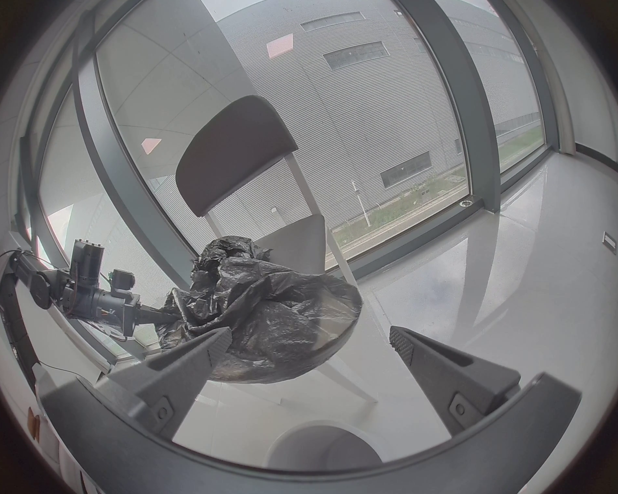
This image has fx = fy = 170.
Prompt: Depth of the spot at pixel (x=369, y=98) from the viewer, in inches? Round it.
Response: Roughly 19 in from the viewpoint.

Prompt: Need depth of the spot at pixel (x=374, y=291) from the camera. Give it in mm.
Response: The camera is 654 mm from the spot at pixel (x=374, y=291).

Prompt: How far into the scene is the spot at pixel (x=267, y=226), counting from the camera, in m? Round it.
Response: It's roughly 0.64 m from the lens.

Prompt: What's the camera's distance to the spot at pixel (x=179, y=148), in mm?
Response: Roughly 500 mm.

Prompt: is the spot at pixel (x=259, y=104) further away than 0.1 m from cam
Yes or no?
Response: Yes

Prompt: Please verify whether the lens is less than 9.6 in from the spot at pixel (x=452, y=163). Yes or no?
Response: No

